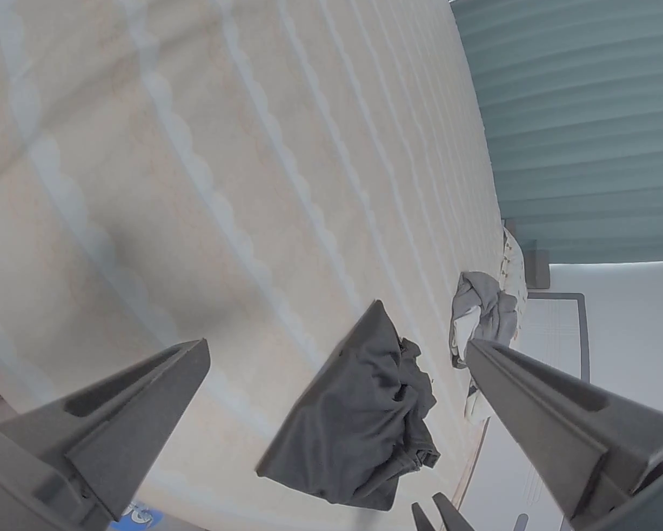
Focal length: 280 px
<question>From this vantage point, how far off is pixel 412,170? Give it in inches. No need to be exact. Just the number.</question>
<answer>16</answer>
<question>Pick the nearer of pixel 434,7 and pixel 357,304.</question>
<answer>pixel 357,304</answer>
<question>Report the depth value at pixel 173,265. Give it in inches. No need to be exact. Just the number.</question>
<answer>6</answer>
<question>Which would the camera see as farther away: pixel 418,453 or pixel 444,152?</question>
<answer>pixel 444,152</answer>
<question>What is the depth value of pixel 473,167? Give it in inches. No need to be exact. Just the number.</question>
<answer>32</answer>
